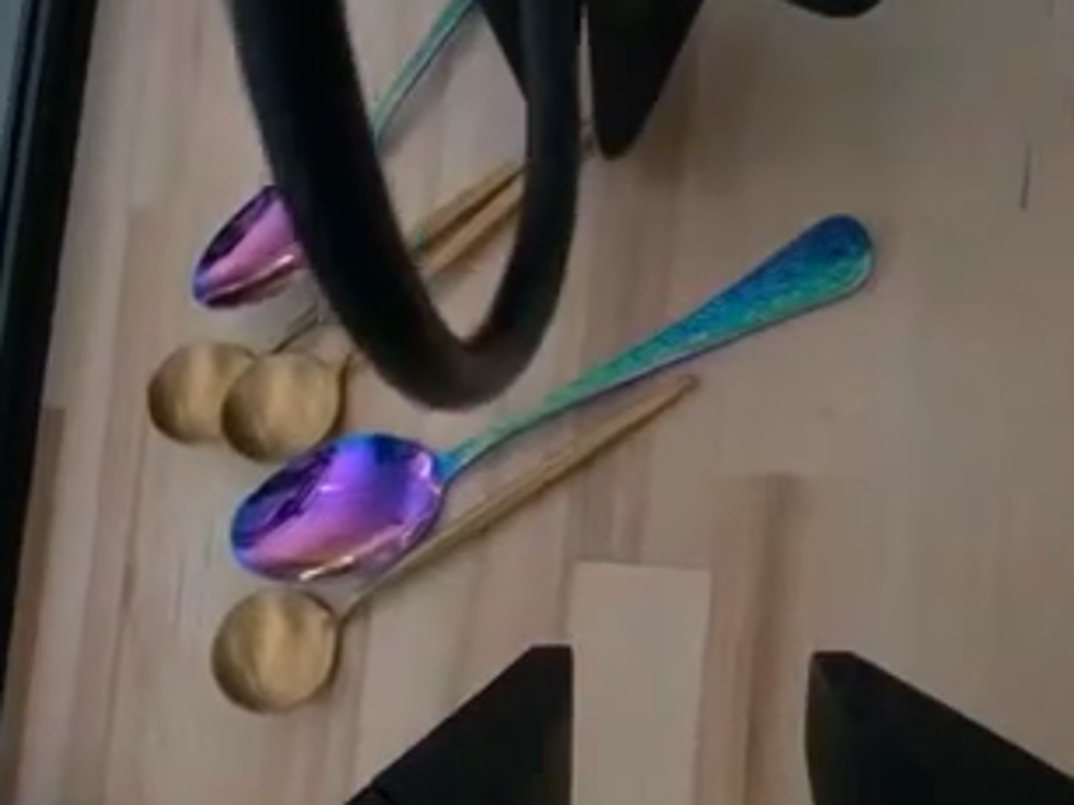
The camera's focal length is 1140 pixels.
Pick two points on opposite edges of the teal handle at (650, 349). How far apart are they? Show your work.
Real size: about 13.7 cm
Edge pixels: (447, 451), (869, 240)
Apparent size = sqrt((869 - 447)^2 + (451 - 240)^2) = 472 px
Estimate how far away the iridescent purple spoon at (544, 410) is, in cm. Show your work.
Real size: about 20.6 cm
Edge pixels: (240, 563), (872, 246)
Apparent size = sqrt((872 - 240)^2 + (563 - 246)^2) = 707 px
Depth = focal length * real size / apparent size = 1140 * 20.6 / 707 = 33.2 cm
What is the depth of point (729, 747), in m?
0.291
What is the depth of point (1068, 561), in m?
0.257
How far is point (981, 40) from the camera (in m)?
0.281
